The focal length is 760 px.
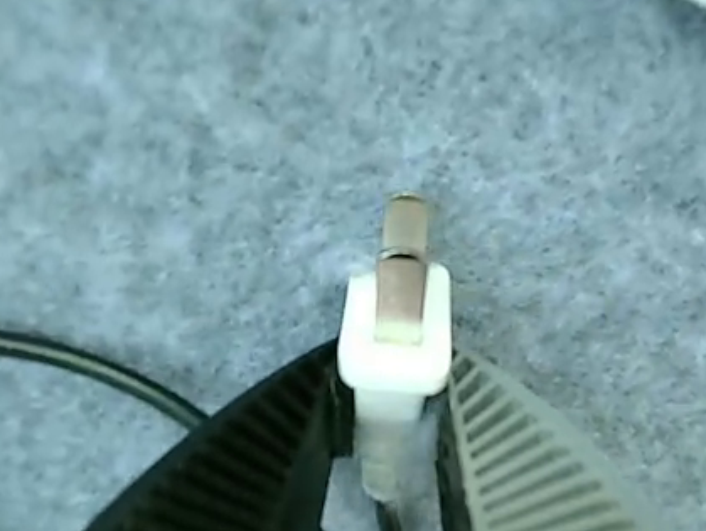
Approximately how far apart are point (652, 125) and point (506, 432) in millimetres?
47

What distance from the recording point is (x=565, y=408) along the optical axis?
129 mm

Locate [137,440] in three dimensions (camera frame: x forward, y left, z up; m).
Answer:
(0.127, 0.035, -0.028)

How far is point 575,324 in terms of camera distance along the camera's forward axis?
120 millimetres

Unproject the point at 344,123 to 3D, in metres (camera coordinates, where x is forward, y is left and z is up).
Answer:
(0.101, 0.001, 0.019)

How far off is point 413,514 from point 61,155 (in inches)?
3.38

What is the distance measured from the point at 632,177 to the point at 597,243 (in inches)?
0.45

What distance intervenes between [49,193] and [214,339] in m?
0.031

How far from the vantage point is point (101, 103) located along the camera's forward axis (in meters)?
0.098

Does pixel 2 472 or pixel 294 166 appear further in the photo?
pixel 2 472

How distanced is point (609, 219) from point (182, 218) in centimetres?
6.1

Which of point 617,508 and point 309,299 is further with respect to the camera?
point 309,299

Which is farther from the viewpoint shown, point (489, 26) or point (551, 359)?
point (551, 359)

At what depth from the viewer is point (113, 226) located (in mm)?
107

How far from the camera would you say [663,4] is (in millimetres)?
95

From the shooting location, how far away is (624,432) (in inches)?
5.22

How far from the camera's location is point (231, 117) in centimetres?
10.0

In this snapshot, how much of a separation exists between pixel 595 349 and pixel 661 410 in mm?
19

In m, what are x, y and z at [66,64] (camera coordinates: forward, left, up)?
(0.095, 0.035, 0.025)

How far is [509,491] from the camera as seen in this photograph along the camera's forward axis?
0.091m

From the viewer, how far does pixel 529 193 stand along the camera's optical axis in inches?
4.24
